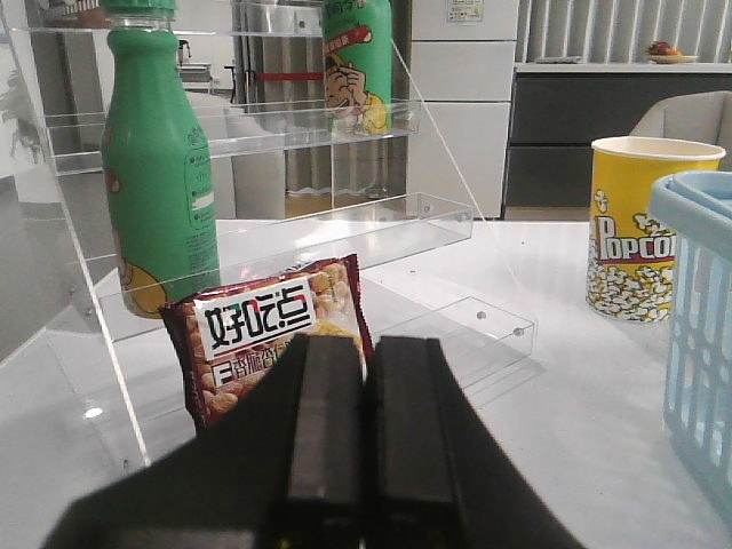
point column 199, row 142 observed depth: 0.359m
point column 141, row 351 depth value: 0.534m
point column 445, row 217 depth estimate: 0.529m
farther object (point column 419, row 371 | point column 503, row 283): point column 503, row 283
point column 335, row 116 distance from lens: 0.504m
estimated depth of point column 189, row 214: 0.361m
